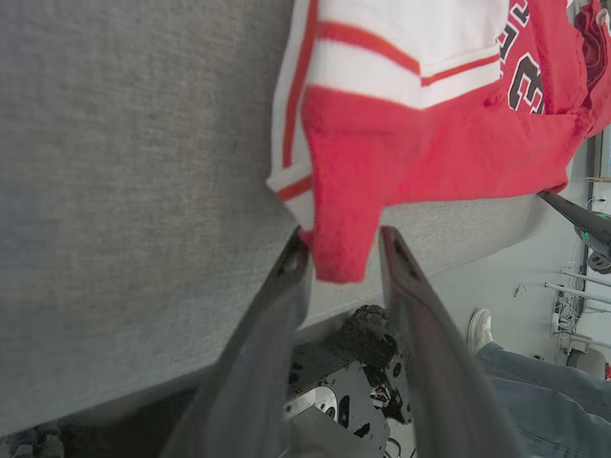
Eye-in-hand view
The distance from the camera to the surface at (235, 243) is 0.105m.
For the surface at (443, 144) versus the surface at (186, 284), closer to the camera is the surface at (186, 284).
The distance between the lens and the surface at (25, 264) is 0.072m.
Measured from the camera, the surface at (170, 113) is 0.081m away.
Seen from the camera, the surface at (571, 400) lies at a depth of 0.670m.
